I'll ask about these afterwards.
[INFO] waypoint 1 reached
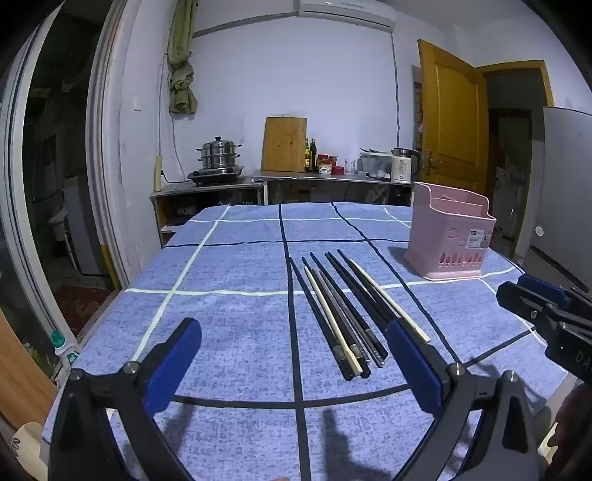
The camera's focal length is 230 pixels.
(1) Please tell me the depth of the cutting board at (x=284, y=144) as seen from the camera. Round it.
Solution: The cutting board at (x=284, y=144) sits about 157 cm away.
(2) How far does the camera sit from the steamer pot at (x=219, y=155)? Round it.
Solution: The depth is 132 cm.
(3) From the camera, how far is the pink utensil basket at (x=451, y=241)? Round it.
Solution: The camera is 28 cm from the pink utensil basket at (x=451, y=241).
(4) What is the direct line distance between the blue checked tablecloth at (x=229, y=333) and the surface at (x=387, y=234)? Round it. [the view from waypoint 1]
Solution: That's roughly 40 cm.
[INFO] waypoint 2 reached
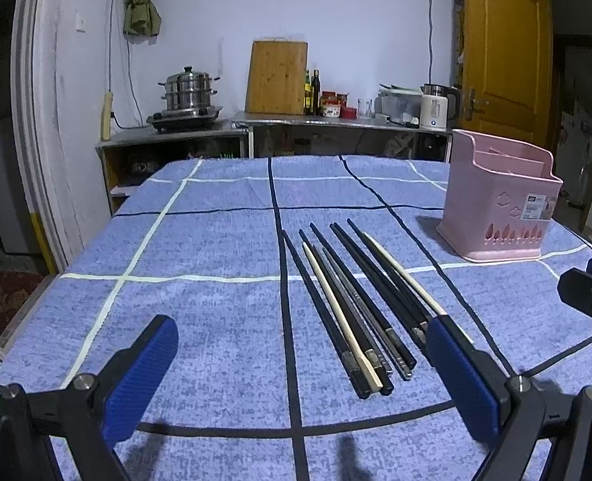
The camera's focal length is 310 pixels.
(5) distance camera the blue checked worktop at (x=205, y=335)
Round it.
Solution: Depth: 22 cm.
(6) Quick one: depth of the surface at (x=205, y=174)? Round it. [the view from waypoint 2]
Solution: Estimated at 57 cm.
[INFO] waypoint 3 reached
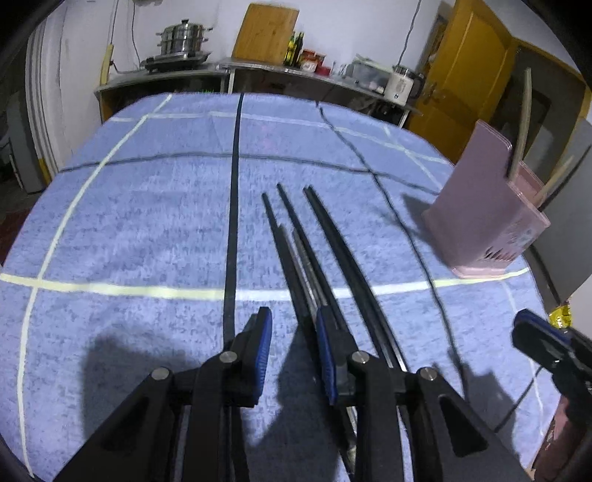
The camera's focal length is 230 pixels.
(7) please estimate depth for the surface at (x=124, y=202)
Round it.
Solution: Estimated at 15 cm.
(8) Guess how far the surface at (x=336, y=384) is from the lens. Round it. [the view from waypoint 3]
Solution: About 7 cm from the camera.
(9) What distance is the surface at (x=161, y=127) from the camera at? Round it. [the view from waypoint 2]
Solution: 123 cm, roughly.
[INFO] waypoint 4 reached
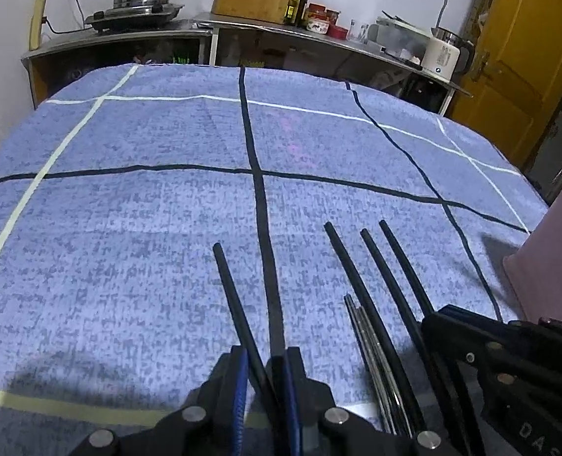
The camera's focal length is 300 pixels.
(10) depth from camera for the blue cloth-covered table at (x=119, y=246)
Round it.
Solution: Around 14 cm.
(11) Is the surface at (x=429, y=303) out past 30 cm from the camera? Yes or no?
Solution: No
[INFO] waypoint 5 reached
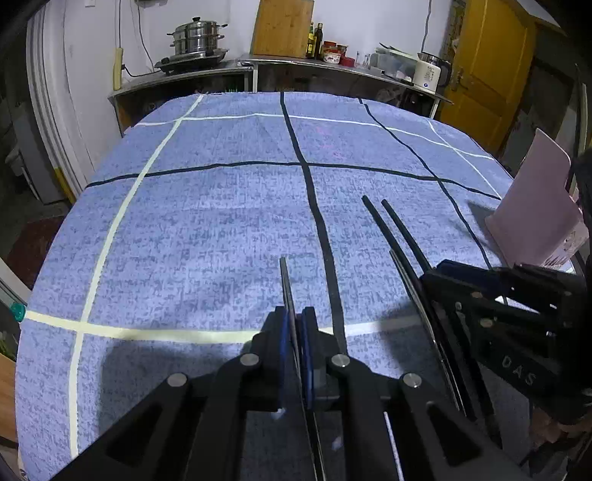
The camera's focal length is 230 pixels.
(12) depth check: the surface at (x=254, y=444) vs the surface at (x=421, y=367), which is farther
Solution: Farther: the surface at (x=421, y=367)
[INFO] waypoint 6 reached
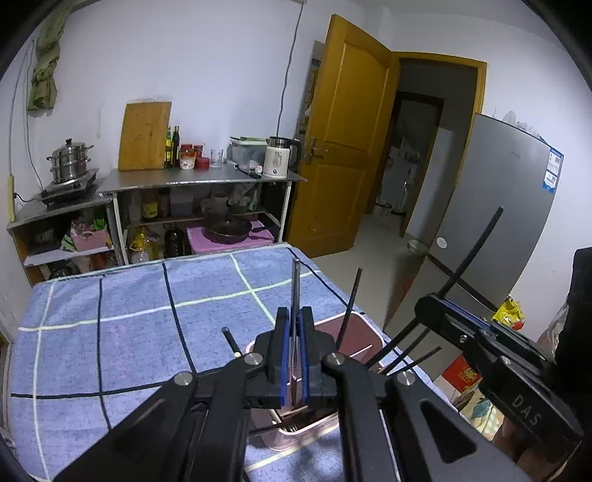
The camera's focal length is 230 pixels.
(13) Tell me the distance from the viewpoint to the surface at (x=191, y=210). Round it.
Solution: 139 cm or so.
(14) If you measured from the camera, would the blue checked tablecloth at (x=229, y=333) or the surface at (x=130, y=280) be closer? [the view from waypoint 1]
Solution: The blue checked tablecloth at (x=229, y=333) is in front.
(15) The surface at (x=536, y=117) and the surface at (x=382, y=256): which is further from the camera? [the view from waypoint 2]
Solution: That's the surface at (x=536, y=117).
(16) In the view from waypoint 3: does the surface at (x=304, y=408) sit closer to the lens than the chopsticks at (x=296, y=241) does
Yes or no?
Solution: Yes
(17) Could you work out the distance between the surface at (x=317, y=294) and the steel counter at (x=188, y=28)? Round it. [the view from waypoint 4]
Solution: They're about 109 cm apart.
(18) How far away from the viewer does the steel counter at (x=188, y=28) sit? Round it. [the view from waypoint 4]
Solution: It's roughly 87 cm from the lens.
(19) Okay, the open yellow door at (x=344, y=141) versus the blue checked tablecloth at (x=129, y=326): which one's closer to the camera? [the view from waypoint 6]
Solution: Should be the blue checked tablecloth.
